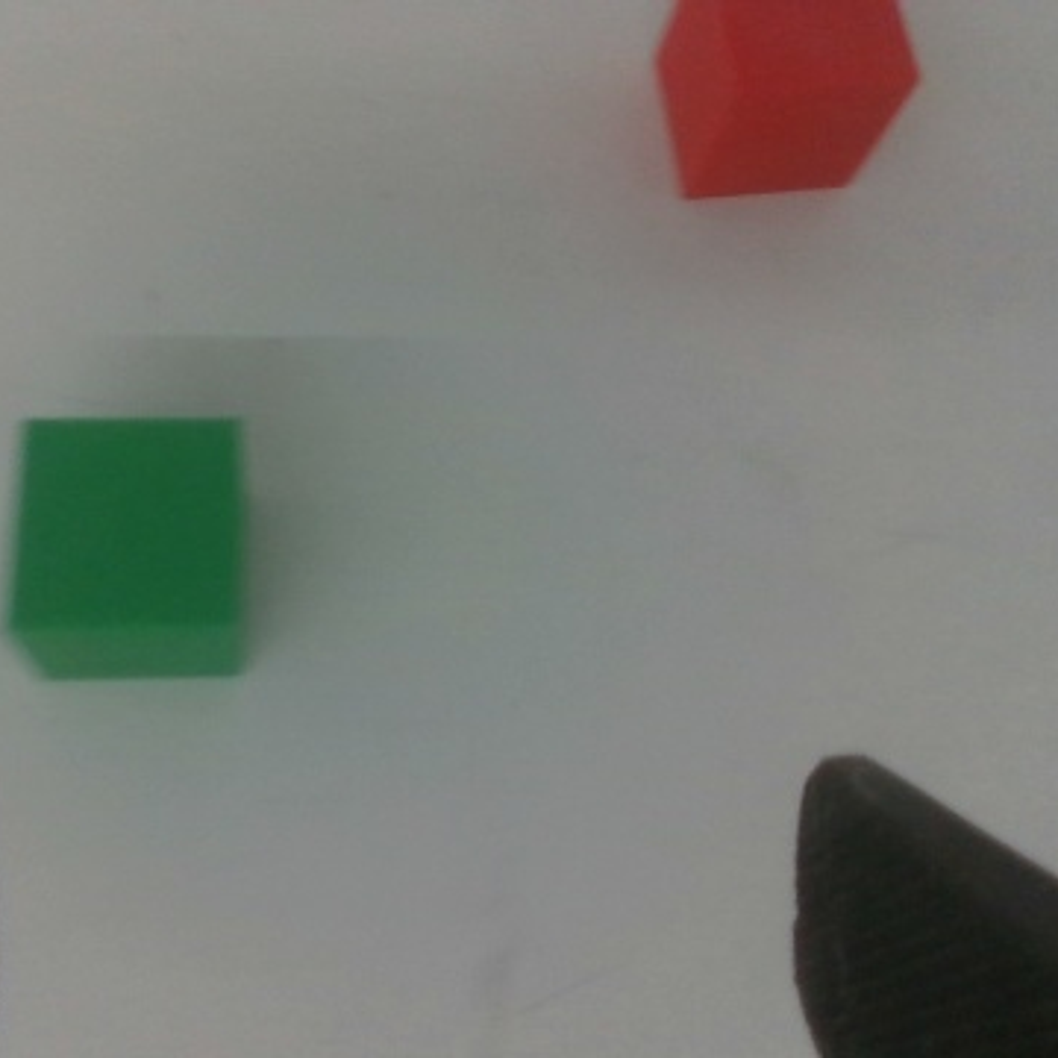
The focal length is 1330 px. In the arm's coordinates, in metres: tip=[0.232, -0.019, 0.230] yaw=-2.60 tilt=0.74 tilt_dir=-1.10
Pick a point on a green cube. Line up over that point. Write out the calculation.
Green cube: at (130, 527)
Where the gripper would land: (351, 960)
Error right in the picture ≈ -0.047 m
Error up in the picture ≈ 0.090 m
Picture right, in the arm's axes = (cos(yaw), sin(yaw)) = (cos(-2.60), sin(-2.60)) = (-0.857, -0.516)
Picture up, in the arm's axes = (-sin(yaw), cos(yaw)) = (0.516, -0.857)
Move = error right × picture right + error up × picture up = -0.047 × (-0.857, -0.516) + 0.090 × (0.516, -0.857) = (0.087, -0.053) m
Target = tip + move = (0.232, -0.019) + (0.087, -0.053) = (0.319, -0.072) m
Distance to move = √(0.087² + (-0.053)²) = 0.102 m
Lined up before moving (within 0.02 m)? 0.102 ≥ 0.02, so no
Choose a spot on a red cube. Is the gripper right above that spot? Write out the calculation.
Red cube: at (789, 72)
Where the gripper would land: (351, 960)
Error right in the picture ≈ 0.119 m
Error up in the picture ≈ 0.212 m
Picture right, in the arm's axes = (cos(yaw), sin(yaw)) = (cos(-2.60), sin(-2.60)) = (-0.857, -0.516)
Picture up, in the arm's axes = (-sin(yaw), cos(yaw)) = (0.516, -0.857)
Move = error right × picture right + error up × picture up = 0.119 × (-0.857, -0.516) + 0.212 × (0.516, -0.857) = (0.007, -0.243) m
Target = tip + move = (0.232, -0.019) + (0.007, -0.243) = (0.239, -0.262) m
Distance to move = √(0.007² + (-0.243)²) = 0.243 m
Lined up (within 0.02 m)? 0.243 ≥ 0.02, so no
